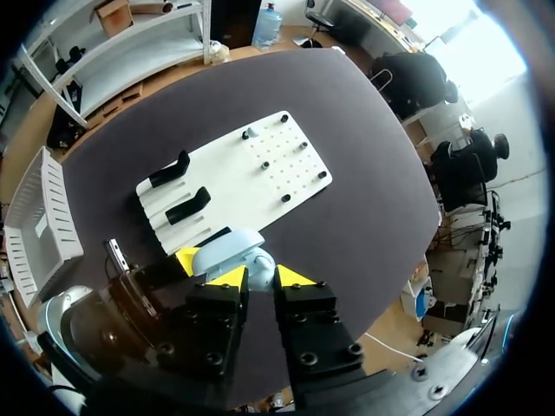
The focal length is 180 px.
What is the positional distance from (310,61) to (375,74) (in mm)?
1183

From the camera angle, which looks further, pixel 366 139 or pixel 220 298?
pixel 366 139

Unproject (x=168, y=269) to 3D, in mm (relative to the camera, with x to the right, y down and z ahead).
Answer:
(-74, 52, 118)

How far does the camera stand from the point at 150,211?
237 millimetres

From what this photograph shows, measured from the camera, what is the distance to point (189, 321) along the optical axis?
0.061m

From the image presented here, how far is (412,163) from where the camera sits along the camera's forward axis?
39.9cm

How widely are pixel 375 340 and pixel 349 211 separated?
1540 mm

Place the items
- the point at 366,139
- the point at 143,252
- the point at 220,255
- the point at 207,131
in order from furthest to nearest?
the point at 366,139, the point at 207,131, the point at 143,252, the point at 220,255

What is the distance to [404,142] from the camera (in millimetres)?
405

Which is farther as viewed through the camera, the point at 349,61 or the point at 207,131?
the point at 349,61

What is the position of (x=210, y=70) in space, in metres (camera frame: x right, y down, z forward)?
(-0.121, -0.282, 0.305)

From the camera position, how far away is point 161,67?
0.888m

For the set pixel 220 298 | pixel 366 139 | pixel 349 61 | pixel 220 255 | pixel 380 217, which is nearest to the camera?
pixel 220 298

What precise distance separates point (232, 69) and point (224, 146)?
20.0cm

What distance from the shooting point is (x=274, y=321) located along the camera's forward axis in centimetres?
25.9

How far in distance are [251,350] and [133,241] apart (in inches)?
10.60

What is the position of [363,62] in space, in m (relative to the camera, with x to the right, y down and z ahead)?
(1.239, -1.783, 1.582)

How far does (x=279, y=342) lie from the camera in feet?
0.832

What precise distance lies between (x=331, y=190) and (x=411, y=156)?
0.340 metres

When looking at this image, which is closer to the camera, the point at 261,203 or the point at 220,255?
the point at 220,255

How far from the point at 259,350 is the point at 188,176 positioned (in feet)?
1.043

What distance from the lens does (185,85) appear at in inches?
11.33

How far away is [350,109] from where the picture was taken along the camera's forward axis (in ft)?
1.205
